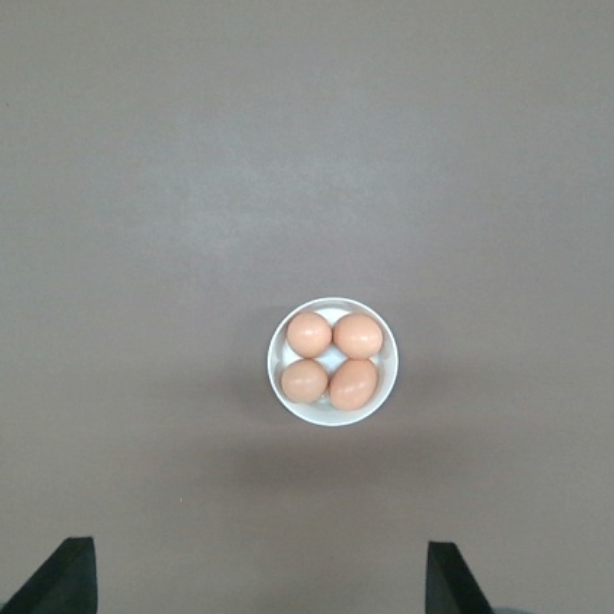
What is the two-direction offset between the gripper axis and the topmost egg @ (355, 332), in centimeters? A rough figure will do. Reply in plain English. Answer: Lining up the fingers on the topmost egg @ (355, 332) means moving them 6 centimeters to the right and 3 centimeters up.
From fingertips to the brown egg @ (352, 386), what's the distance, in centimeters? A rough figure will do. Reply in plain English. Answer: Right now, the brown egg @ (352, 386) is 36 centimeters from the gripper tips.
Give the distance from the end effector fingertips to the white bowl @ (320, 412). Report lengths in centimeters. A rough figure will do. Reply in plain English. Answer: The Euclidean distance from the gripper fingertips to the white bowl is 37 centimeters.
